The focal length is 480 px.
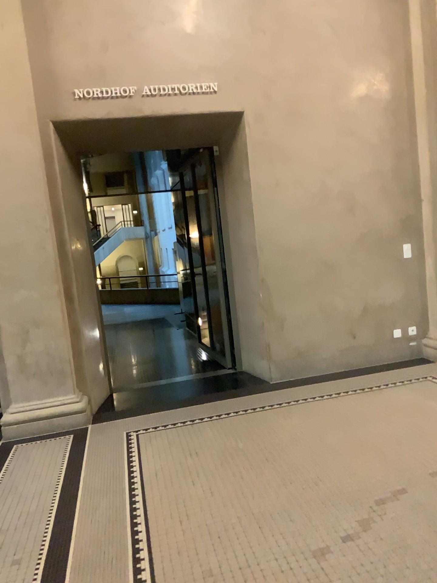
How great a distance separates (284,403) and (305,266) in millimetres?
1441

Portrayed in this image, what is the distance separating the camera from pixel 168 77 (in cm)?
449

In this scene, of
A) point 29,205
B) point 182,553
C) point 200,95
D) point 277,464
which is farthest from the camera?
point 200,95

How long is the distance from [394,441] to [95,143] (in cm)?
390

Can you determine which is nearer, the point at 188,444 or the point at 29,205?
the point at 188,444

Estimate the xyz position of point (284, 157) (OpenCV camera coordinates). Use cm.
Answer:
(67, -127, 480)

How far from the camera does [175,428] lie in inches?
156

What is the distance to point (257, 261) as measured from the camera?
4.81 m

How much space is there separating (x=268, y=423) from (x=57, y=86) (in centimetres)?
342

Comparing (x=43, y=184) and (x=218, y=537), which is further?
(x=43, y=184)

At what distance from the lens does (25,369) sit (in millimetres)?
4258

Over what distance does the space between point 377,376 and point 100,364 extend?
109 inches

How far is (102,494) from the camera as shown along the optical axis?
9.89ft

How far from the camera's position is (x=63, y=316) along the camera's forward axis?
14.2ft

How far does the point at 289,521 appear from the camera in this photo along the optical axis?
2539 millimetres

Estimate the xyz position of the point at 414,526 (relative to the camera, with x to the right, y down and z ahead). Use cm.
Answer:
(98, 120, 240)

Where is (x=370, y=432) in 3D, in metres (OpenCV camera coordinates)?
(1.11, 1.06, 3.47)

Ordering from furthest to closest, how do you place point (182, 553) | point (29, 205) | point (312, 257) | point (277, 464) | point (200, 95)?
point (312, 257), point (200, 95), point (29, 205), point (277, 464), point (182, 553)

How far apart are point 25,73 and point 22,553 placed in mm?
3621

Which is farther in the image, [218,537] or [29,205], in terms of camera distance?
[29,205]

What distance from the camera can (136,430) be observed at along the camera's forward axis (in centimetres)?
397

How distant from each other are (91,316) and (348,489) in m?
3.04

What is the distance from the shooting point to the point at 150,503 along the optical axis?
9.34 feet
